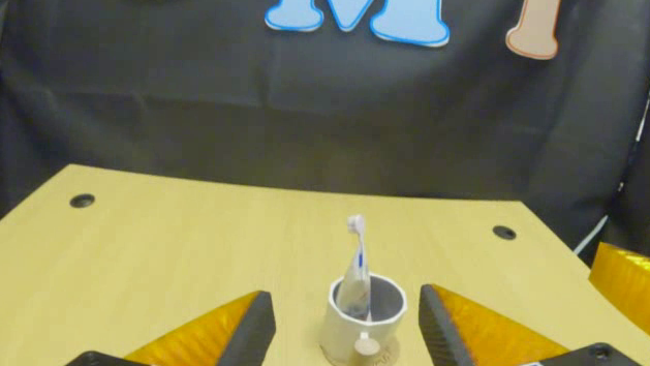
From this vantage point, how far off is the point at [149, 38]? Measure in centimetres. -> Depth: 53.3cm.
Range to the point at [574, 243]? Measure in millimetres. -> I'd estimate 664mm.
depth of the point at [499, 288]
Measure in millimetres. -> I'd say 488mm.
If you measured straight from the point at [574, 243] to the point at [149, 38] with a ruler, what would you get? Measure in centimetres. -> 112.0cm
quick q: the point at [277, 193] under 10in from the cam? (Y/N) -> N
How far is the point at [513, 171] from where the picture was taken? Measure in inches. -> Its depth is about 26.4in.
